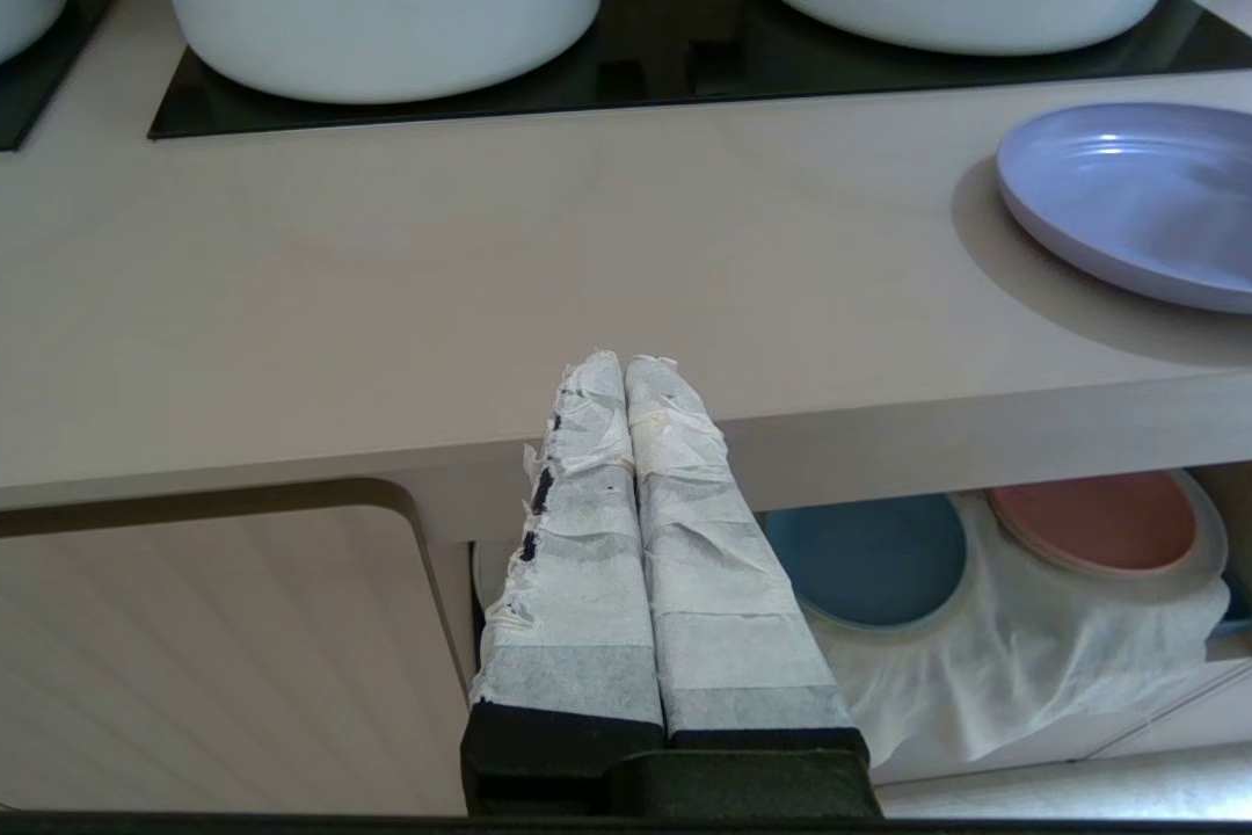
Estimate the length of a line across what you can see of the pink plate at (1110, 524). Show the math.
Physical size ≈ 19.3 cm
Opposite edges: (1014, 534), (1194, 516)
Size in pixels = √((1194 − 1014)² + (534 − 516)²) = 181 px
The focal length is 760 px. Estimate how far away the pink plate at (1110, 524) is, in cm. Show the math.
Depth = focal length × physical size ÷ size in pixels = 760 × 19.3 ÷ 181 = 81.0 cm
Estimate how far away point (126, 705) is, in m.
0.517
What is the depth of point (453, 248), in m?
0.428
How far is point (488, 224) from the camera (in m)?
0.442
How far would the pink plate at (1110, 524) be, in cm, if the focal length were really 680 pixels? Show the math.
Depth = focal length × physical size ÷ size in pixels = 680 × 19.3 ÷ 181 = 72.5 cm
